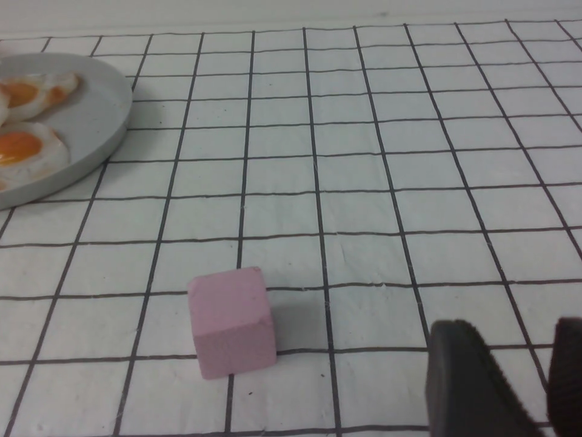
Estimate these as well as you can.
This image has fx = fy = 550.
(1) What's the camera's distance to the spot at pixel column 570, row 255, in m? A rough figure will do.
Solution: Approximately 0.31 m.
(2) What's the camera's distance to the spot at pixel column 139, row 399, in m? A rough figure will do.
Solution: Approximately 0.25 m.
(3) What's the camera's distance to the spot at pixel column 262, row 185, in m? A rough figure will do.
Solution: Approximately 0.36 m.
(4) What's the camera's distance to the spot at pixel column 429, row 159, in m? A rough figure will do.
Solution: Approximately 0.38 m.
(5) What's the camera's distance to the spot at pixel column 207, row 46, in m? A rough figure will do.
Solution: Approximately 0.52 m.
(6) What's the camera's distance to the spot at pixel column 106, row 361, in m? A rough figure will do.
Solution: Approximately 0.27 m.
